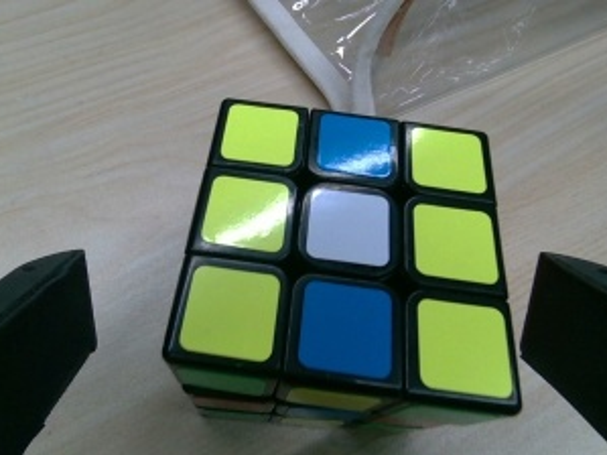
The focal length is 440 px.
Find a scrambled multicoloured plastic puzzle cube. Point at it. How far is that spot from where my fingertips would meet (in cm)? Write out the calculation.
Where the fingertips would meet: pixel (305, 273), depth ≈ 11.4 cm
Scrambled multicoloured plastic puzzle cube: pixel (342, 317), depth ≈ 7.1 cm
Forward = object depth − fingertip depth = 7.1 − 11.4 = -4.3 cm
Right of the fingertips ≈ 0.2 cm
Down from the fingertips ≈ 0.4 cm
Straight-line distance = √(forward² + right² + down²) = √((-4.3)² + 0.2² + 0.4²) = 4.3 cm
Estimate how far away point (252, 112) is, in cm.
9.0
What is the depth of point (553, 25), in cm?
19.5
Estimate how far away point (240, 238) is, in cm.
7.7
